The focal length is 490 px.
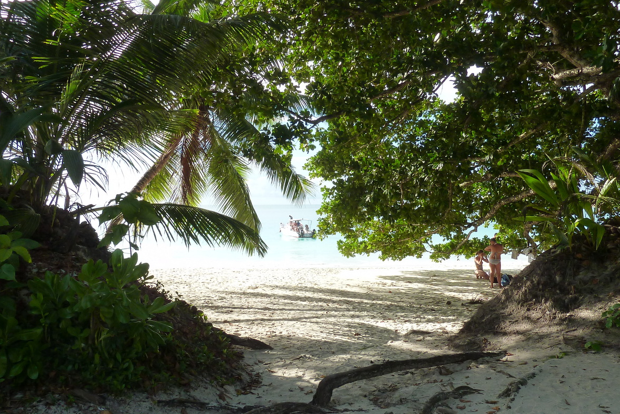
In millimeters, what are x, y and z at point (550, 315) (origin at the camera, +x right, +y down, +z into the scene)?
(2615, 1184, 5462)

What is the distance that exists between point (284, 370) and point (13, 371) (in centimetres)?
271

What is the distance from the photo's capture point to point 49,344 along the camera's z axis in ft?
11.6

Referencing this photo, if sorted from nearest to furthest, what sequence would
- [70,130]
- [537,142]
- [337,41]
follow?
[70,130] < [337,41] < [537,142]

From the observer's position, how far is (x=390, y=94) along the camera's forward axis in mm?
7151

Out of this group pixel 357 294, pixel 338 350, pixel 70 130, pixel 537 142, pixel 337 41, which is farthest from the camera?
pixel 357 294

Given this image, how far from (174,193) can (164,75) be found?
4.84 meters

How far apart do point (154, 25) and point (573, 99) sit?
5765 mm

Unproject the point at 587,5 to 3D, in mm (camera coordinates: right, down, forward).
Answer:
(2963, -2145, 5557)

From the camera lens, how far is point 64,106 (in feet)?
14.6

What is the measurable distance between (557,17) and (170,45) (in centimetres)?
474

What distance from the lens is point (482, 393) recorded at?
3851mm

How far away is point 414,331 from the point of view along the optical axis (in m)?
7.06

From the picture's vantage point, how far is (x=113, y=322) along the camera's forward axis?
3541 millimetres

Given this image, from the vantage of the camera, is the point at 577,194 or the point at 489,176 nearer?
the point at 577,194

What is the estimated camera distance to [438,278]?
15.4 meters

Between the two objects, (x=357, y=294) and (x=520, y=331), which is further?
(x=357, y=294)

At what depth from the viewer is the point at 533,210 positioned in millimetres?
8568

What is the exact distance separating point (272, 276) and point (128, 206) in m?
13.0

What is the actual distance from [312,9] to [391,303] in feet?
20.7

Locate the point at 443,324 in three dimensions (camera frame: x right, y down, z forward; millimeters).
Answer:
(2075, 1830, 7724)

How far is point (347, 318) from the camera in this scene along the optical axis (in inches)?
342
